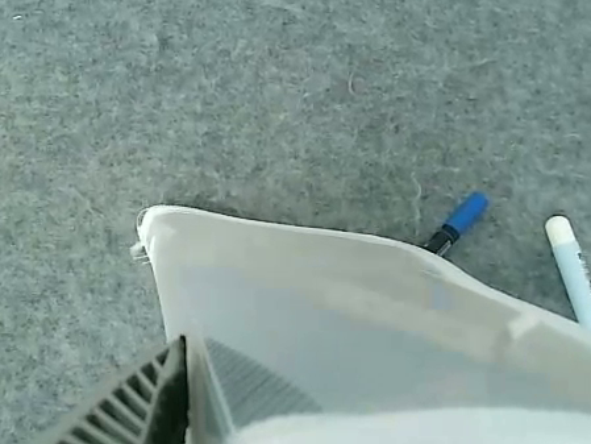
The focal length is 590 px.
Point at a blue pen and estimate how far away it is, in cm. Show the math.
Position in the image: (465, 216)
Edges: (432, 250), (484, 195)
Span in the image = √((484 - 432)² + (250 - 195)²) = 76 px
Physical span ≈ 3.7 cm
Distance from the camera = focal length × physical span / span in the image = 590 × 3.7 / 76 = 28.7 cm
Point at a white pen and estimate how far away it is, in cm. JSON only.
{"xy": [570, 258], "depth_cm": 28.5}
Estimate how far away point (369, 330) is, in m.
0.249
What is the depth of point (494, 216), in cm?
29.0
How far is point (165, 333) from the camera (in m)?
0.273
